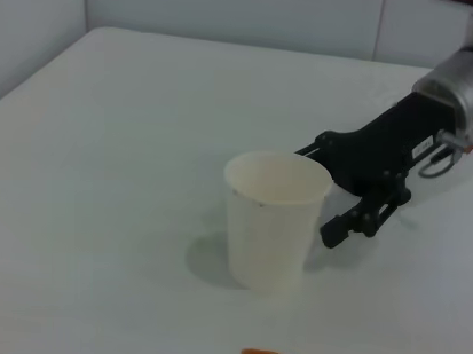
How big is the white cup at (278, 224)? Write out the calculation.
Physical size ≈ 9.6 cm
Endpoints: (278, 152), (278, 291)
Apparent size = 291 − 152 = 139 px
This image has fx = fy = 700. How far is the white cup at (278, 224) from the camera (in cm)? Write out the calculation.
Depth = focal length × physical size ÷ apparent size = 700 × 9.6 ÷ 139 = 48.3 cm
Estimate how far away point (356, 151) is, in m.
0.53
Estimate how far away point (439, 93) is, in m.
0.52
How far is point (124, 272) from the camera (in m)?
0.50
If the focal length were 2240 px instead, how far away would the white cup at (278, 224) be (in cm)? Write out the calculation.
Depth = focal length × physical size ÷ apparent size = 2240 × 9.6 ÷ 139 = 154.7 cm
